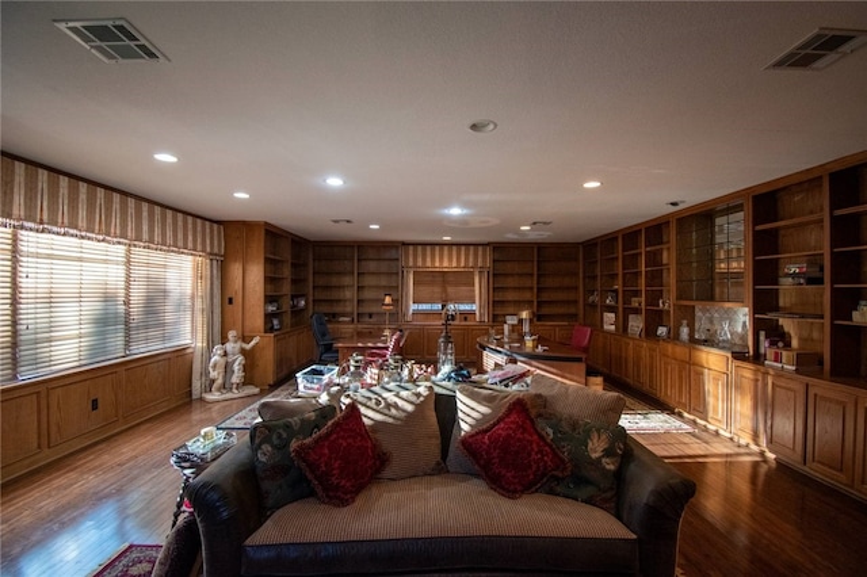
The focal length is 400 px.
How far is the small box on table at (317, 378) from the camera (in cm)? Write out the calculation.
Edge pixels: (295, 377), (336, 377)
True size ≈ 34.0 cm
Size in the image = 336 − 295 = 41 px
Depth = focal length × true size / size in the image = 400 × 34.0 / 41 = 331.7 cm
